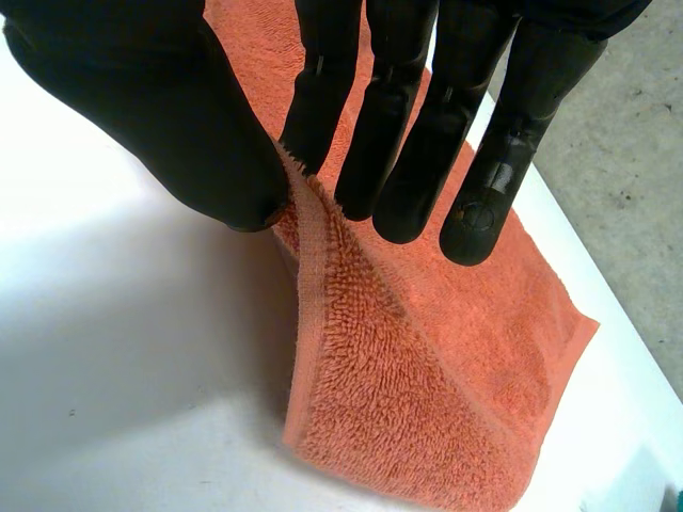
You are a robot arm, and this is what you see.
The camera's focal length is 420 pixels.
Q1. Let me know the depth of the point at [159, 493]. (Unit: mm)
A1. 128 mm

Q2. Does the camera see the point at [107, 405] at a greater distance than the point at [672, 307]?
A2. No

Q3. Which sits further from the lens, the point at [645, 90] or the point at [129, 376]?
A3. The point at [645, 90]

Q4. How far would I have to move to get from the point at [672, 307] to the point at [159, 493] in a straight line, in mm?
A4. 638 mm

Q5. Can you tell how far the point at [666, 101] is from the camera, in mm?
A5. 523 mm

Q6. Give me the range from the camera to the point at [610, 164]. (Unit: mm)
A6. 569 mm

